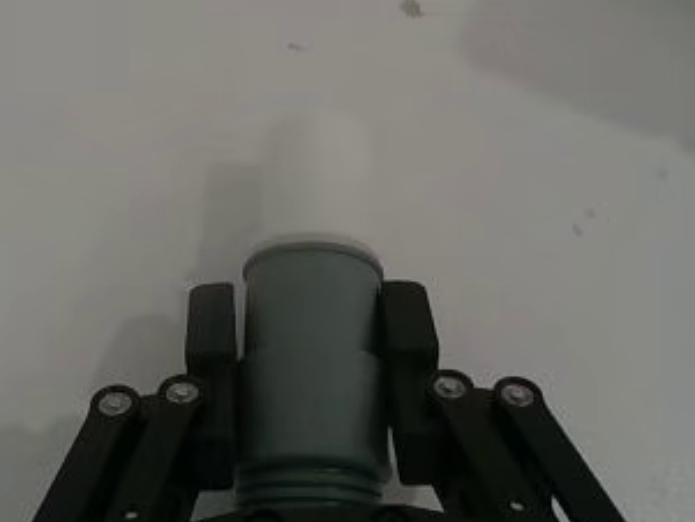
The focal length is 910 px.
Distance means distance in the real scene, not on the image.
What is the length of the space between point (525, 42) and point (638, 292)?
54mm

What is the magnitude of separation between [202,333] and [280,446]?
22mm

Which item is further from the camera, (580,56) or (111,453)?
(580,56)

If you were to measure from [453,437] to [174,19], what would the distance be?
0.279ft

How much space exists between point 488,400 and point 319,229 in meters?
0.039

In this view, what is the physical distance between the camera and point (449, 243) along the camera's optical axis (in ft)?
0.509

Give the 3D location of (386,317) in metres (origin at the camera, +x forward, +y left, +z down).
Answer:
(0.150, -0.006, 0.009)

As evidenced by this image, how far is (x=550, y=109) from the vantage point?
0.175 meters

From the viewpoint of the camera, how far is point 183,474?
0.133m

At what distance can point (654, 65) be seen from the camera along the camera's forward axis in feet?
0.618

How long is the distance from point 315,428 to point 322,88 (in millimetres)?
59

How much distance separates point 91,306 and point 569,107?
3.87 inches

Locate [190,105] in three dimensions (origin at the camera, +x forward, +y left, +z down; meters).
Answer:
(0.151, 0.027, -0.026)

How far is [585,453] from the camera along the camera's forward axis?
14.6cm

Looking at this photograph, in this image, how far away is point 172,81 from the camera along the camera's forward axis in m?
0.152

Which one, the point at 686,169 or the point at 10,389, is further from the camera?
the point at 686,169

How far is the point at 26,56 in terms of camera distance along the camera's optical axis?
145 mm

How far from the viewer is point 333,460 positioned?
0.141 metres

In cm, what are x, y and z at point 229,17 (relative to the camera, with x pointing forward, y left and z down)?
(16.1, 2.1, -4.4)

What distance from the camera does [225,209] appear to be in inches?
5.75

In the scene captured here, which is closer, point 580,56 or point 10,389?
point 10,389
